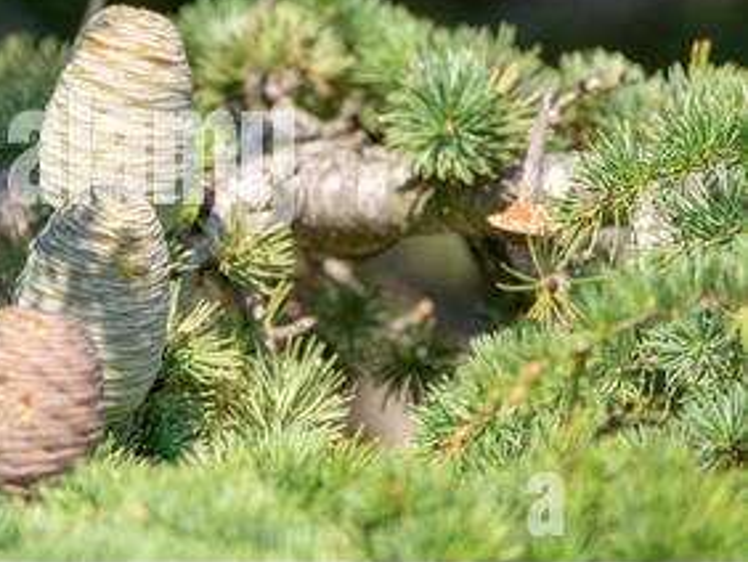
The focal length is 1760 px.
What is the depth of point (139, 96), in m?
0.633
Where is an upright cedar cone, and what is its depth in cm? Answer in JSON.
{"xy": [107, 284], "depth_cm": 59.5}
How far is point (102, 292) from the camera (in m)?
0.596
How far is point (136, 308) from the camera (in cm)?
60.1
